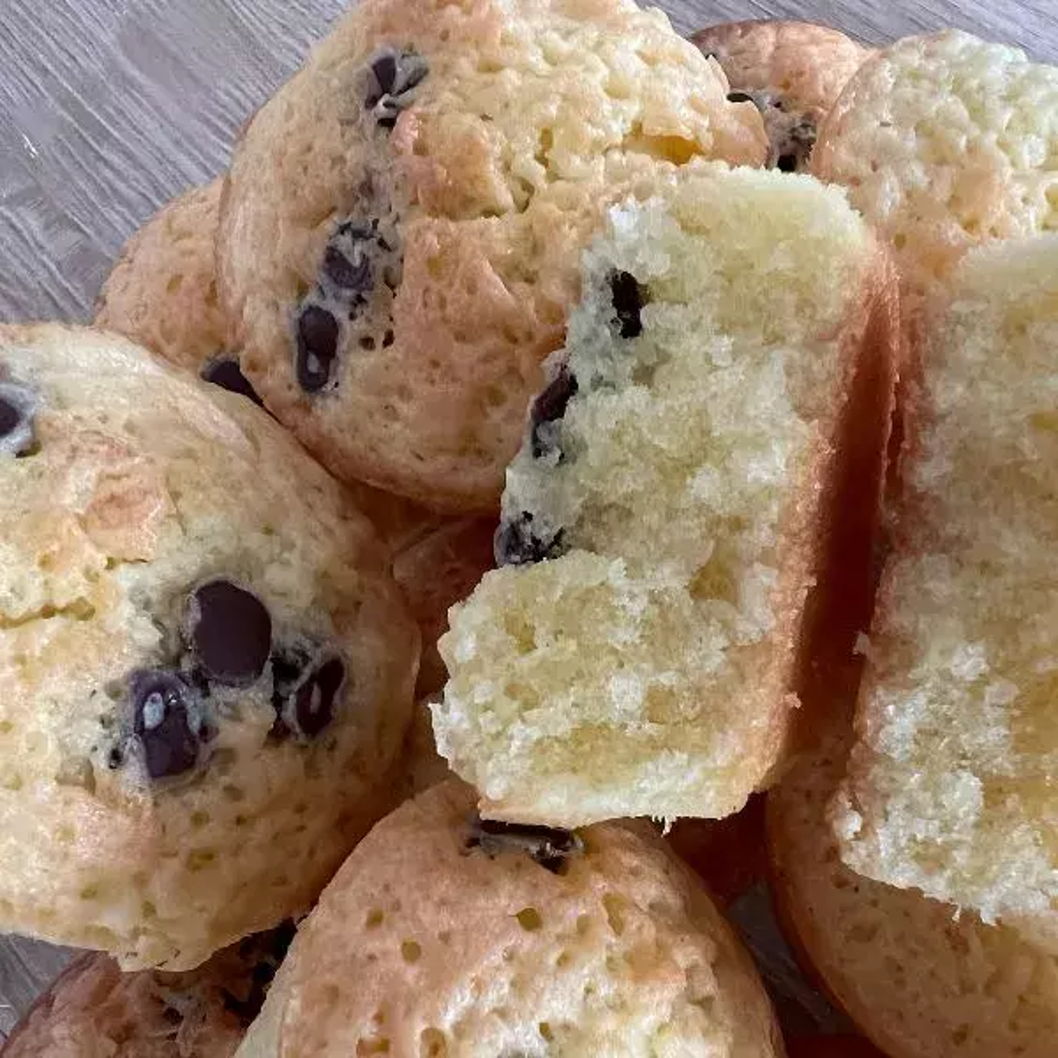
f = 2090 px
Can you estimate how long the mini muffin near (672,505) is? I need it in inches. 2.0
Report the depth value at the chocolate chip near (526,841). I need it in inches. 6.6
What is the Euclidean distance between the chocolate chip near (526,841) and the mini muffin near (672,505)? I need it in inches. 1.2
camera to the mini muffin near (672,505) distance pls
I need it in inches. 6.2
